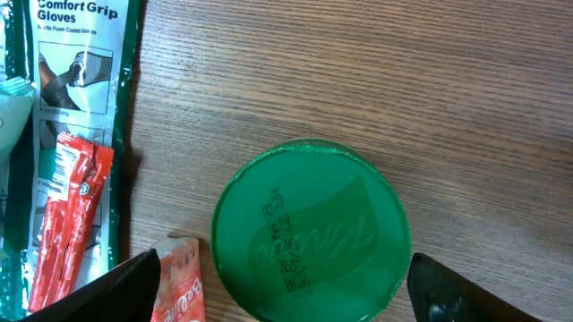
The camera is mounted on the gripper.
- Work out how the tool tip must move in its own frame to touch the green lid.
- right: 9 mm, up: 10 mm, back: 2 mm
- vertical gripper-frame offset to the green plastic packet at (x=70, y=37)?
- up: 67 mm
- Determine if the green plastic packet at (x=70, y=37) is positioned left of the end effector. Return a boolean.
- true
- Please report the distance between the lens and the green plastic packet at (x=70, y=37).
- 172 mm
